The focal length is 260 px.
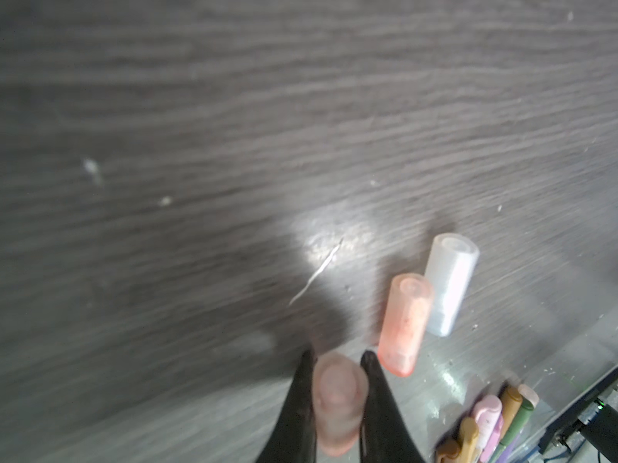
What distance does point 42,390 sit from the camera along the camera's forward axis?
0.226 ft

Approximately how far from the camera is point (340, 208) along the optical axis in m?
0.074

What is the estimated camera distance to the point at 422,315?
3.48 inches

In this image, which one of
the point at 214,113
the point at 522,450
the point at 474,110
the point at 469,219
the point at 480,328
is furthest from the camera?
the point at 522,450

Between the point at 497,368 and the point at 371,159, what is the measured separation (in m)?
0.199

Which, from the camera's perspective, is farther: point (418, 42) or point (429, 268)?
point (429, 268)

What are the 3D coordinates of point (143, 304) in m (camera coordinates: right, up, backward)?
(-0.039, -0.016, -0.068)

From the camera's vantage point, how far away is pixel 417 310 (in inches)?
3.42

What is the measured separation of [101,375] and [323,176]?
0.240 feet

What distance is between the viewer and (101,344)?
0.069 meters

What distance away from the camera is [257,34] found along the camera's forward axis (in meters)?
0.051

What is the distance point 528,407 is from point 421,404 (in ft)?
0.410

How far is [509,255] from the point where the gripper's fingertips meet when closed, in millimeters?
99

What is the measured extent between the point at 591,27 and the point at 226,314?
0.149 metres

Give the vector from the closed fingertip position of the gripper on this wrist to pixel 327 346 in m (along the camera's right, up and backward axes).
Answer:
(-0.002, 0.007, -0.004)

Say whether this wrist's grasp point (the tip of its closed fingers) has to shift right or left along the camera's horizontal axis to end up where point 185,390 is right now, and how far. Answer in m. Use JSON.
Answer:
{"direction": "left", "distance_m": 0.046}

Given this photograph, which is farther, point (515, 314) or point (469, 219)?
point (515, 314)

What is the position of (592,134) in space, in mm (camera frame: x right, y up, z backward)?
(128, 41, -102)

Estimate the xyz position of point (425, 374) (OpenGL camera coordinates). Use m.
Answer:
(0.065, -0.073, -0.139)

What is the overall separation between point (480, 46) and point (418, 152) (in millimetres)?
32

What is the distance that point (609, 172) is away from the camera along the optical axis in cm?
12.1

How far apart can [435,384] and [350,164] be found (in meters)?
0.145

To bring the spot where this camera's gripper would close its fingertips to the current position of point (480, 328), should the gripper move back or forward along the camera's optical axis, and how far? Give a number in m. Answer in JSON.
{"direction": "forward", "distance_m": 0.045}

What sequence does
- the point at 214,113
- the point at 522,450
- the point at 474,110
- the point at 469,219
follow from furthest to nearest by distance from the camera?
the point at 522,450, the point at 469,219, the point at 474,110, the point at 214,113

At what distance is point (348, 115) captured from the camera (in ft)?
0.208

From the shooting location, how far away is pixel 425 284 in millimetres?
89

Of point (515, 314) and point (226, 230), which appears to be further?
point (515, 314)
